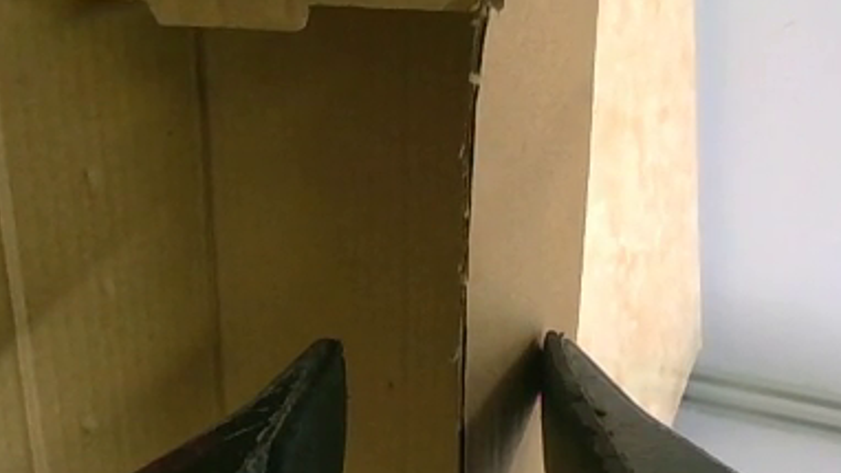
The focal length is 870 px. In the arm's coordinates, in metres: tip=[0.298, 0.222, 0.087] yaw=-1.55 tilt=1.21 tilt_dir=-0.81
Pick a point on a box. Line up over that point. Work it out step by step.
Box: at (78, 194)
Spot straight below the gripper: (129, 298)
Gap right in the image ~ -0.011 m
Gap up in the image ~ 0.023 m
Image right, in the arm's axes = (cos(yaw), sin(yaw)) = (cos(-1.55), sin(-1.55)) = (0.021, -1.000)
Image up, in the arm's axes = (-sin(yaw), cos(yaw)) = (1.000, 0.021)
Move = gap right * image right + gap up * image up = -0.011 * (0.021, -1.000) + 0.023 * (1.000, 0.021) = (0.023, 0.011) m
Target = tip + move = (0.298, 0.222) + (0.023, 0.011) = (0.321, 0.233) m
Distance to move = sqrt(0.023**2 + 0.011**2) = 0.025 m
Already lined up (within 0.02 m)? 0.025 >= 0.02, so no
